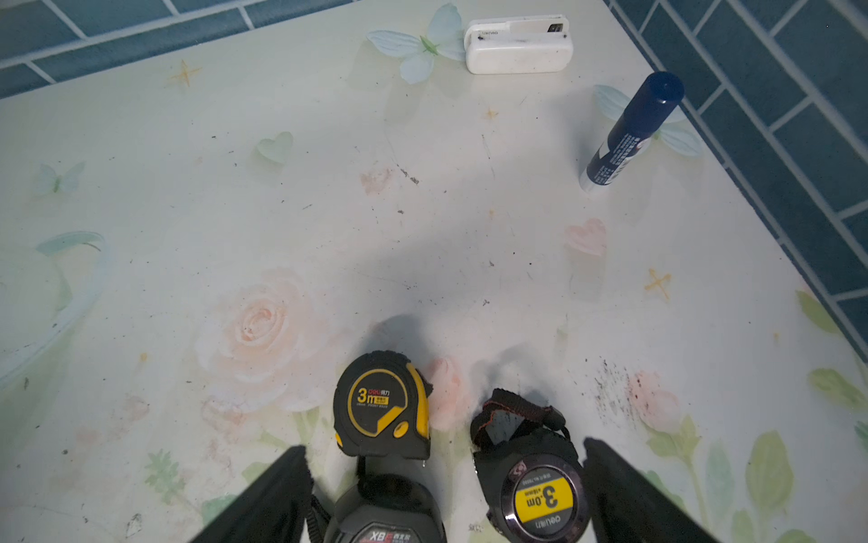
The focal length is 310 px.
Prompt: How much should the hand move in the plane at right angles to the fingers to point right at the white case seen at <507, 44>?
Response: The end effector points straight at the white case after shifting 65mm to the right and 149mm up.

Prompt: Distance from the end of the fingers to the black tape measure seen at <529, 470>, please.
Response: Right now, the black tape measure seen at <529, 470> is 108mm from the gripper tips.

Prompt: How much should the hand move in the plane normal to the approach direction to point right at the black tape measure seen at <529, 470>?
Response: The sideways and vertical offset from the gripper's axis to the black tape measure seen at <529, 470> is 51mm to the right and 81mm down.

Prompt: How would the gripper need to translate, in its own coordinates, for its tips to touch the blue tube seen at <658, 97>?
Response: The move that takes the tool tip to the blue tube, in its own frame, is 140mm to the right, 100mm up and 164mm forward.

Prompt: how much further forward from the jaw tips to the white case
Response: The forward distance from the fingertips along the gripper's axis to the white case is 303mm.

